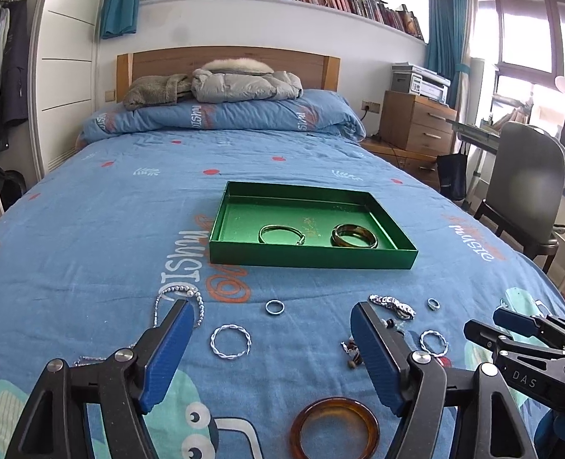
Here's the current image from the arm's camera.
distance camera to the point at column 184, row 149 (inches):
33.0
measured distance the point at column 382, row 92 to the point at column 284, row 405 (inches):
86.6
estimated depth of the point at column 284, row 405 (inches):
7.3
the point at column 211, row 156 camera range (inches):
30.5
viewer distance to the point at column 382, row 92 (inches):
70.1
measured depth of the point at column 427, row 87 (inches):
59.8
3D distance between the point at column 211, row 156 and the point at column 427, row 87 (inches):
68.5
the point at column 351, row 396–the point at column 150, row 177 distance (inches):
24.3
